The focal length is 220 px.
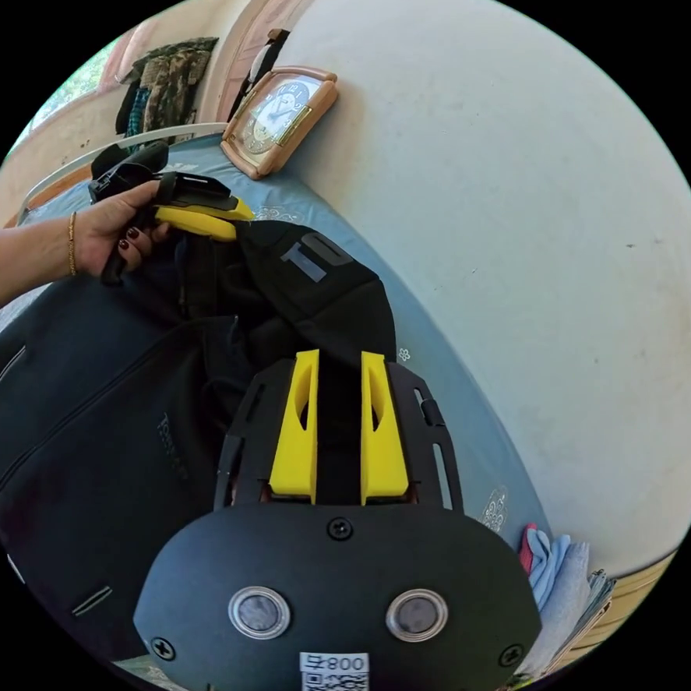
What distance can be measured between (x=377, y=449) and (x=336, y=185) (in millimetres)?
559

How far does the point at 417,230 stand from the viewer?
0.39m

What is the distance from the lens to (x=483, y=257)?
329 mm

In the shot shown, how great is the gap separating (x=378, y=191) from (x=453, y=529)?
515 millimetres

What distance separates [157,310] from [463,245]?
1.549 ft

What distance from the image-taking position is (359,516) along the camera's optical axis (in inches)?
1.73

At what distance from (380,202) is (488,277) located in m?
0.26

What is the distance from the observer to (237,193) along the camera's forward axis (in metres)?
0.38

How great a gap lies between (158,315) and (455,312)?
47.2 centimetres

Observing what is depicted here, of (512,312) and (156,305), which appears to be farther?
(512,312)

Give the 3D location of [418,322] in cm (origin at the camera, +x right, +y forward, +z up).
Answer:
(13.7, 39.8, 4.3)

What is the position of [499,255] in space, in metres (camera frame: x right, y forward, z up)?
(0.266, 0.309, 0.159)

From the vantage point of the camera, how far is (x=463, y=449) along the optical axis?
30.9cm

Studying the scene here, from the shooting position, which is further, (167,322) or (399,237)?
(399,237)

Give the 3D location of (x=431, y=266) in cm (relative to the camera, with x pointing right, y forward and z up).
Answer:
(16.8, 39.5, 15.6)

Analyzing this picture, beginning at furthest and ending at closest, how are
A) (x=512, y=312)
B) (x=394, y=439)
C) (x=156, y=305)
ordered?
(x=512, y=312), (x=156, y=305), (x=394, y=439)

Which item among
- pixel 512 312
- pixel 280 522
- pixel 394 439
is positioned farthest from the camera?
pixel 512 312

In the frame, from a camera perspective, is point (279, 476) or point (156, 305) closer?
point (279, 476)

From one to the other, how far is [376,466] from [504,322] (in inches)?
16.00

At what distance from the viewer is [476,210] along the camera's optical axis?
30.2 centimetres

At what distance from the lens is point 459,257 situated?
14.02 inches

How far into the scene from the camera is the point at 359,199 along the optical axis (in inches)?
16.89

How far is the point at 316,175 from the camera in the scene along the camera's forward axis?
0.46 metres
